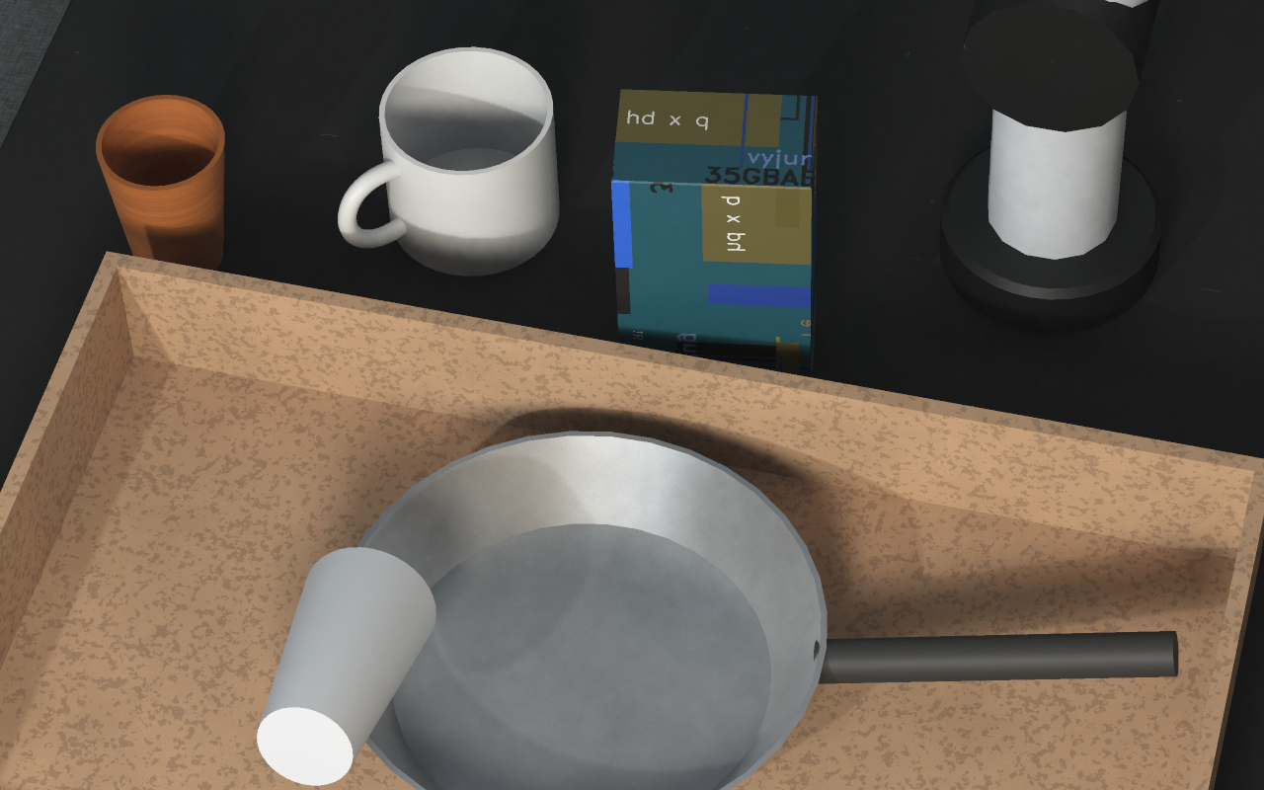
distance camera the pan at pixel (642, 624)
A. 0.62m
B. 0.92m
C. 1.38m
D. 2.07m
D
I'm checking: the cup at pixel (167, 178) further than 1m from the camera?
A. Yes
B. No
A
What distance is the box at pixel (717, 225) from the camera at?
A. 0.74m
B. 0.44m
C. 1.23m
D. 2.04m
D
How far does the camera sit from the mug at pixel (463, 164)?
A. 1.22m
B. 2.27m
C. 4.23m
B
Which one is farther, camera-wise: pixel (1, 2) or pixel (637, 346)?
A. pixel (637, 346)
B. pixel (1, 2)
B
What's the camera's distance to pixel (400, 479)?
A. 2.13m
B. 1.24m
C. 3.67m
A
What depth does the camera see pixel (149, 221) at?
A. 2.17m
B. 1.07m
A
